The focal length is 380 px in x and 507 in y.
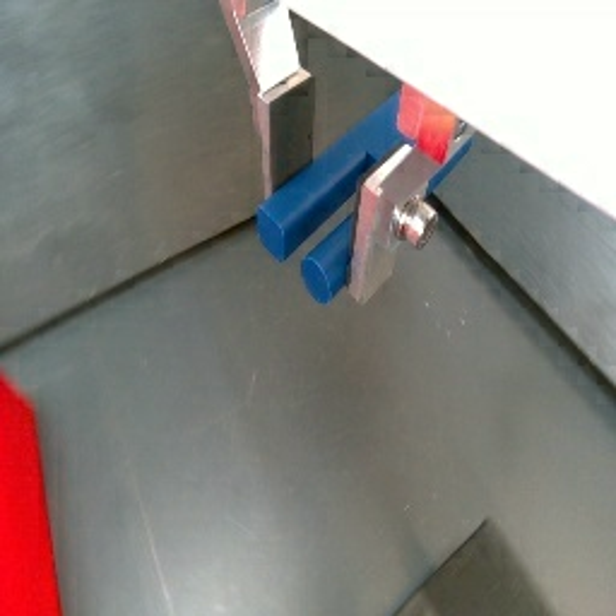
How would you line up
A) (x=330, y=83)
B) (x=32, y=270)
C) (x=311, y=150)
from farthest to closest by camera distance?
(x=330, y=83) → (x=32, y=270) → (x=311, y=150)

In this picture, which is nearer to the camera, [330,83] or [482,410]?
[482,410]

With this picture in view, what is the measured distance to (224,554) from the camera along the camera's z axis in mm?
183

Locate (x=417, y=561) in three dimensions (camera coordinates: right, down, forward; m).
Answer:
(0.057, 0.092, 0.182)

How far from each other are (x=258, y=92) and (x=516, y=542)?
197mm

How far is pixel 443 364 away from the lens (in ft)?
0.763

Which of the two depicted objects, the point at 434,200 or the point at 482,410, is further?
the point at 434,200

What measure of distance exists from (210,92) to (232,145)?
0.029m

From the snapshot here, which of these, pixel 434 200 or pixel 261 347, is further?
pixel 434 200

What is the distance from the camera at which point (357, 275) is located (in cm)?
13.2

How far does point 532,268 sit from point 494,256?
0.024 meters

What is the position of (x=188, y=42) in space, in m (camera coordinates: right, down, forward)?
(-0.075, -0.135, 0.250)

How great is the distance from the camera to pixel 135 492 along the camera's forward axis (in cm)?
19.5

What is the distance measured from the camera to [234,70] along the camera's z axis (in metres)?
0.263

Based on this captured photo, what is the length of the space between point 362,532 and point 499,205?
190 mm

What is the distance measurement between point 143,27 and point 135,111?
4.0 cm

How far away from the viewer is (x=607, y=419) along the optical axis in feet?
0.710

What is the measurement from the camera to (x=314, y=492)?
19.7cm

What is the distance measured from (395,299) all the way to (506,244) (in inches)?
3.21

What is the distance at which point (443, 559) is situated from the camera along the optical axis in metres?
0.183

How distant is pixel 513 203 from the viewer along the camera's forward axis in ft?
0.838

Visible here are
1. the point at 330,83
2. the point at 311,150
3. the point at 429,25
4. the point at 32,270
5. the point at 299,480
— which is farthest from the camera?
the point at 330,83

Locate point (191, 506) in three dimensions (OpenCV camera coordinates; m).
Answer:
(-0.056, 0.076, 0.193)
